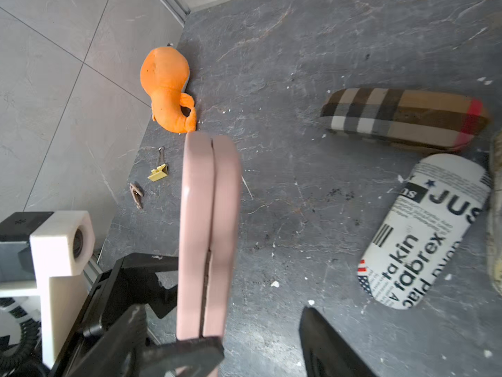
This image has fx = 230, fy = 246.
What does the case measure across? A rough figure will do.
1 inch

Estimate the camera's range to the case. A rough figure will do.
5 inches

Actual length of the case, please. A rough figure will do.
4 inches

